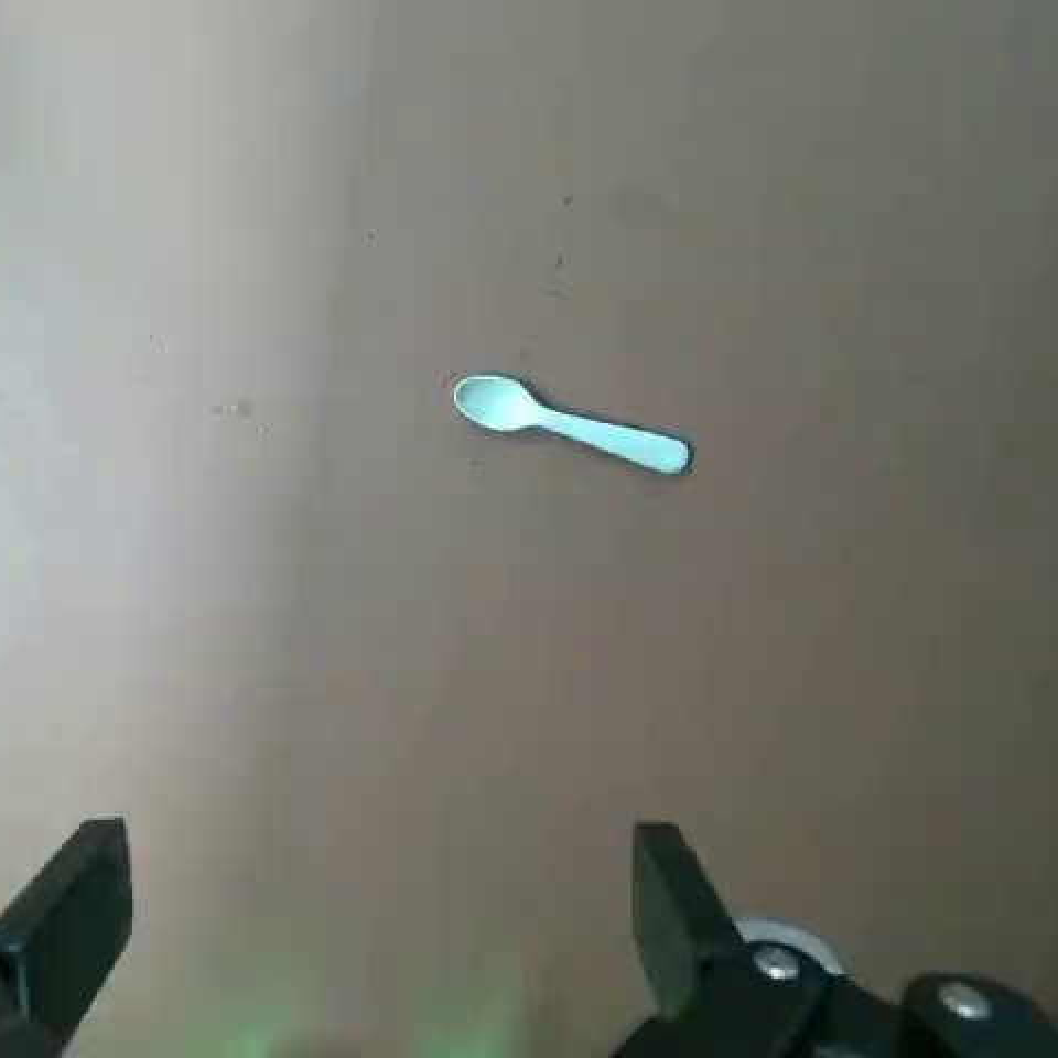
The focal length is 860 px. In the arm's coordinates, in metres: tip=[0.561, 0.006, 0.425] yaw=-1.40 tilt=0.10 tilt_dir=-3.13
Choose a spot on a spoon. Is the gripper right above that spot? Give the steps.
Spoon: pixel (492, 402)
Spot straight below the gripper: (433, 482)
Offset right in the image: about 0.039 m
Offset up in the image: about 0.051 m
Image right, in the arm's axes = (cos(yaw), sin(yaw)) = (cos(-1.40), sin(-1.40)) = (0.170, -0.985)
Image up, in the arm's axes = (-sin(yaw), cos(yaw)) = (0.985, 0.170)
Move = offset right * image right + offset up * image up = 0.039 * (0.170, -0.985) + 0.051 * (0.985, 0.170) = (0.057, -0.030) m
New position = tip + move = (0.561, 0.006) + (0.057, -0.030) = (0.618, -0.024) m
Length of the move = sqrt(0.057^2 + (-0.030)^2) = 0.064 m
Lined up (within 0.02 m)? 0.064 >= 0.02, so no
